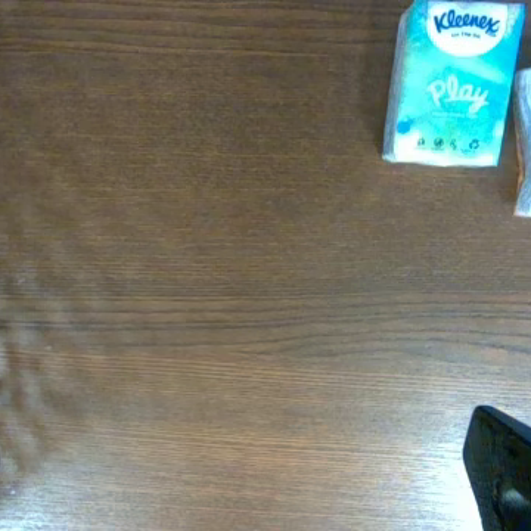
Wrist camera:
move to the Kleenex tissue pack in tool frame: right by 10.6 cm / up by 7.1 cm / forward by 18.0 cm
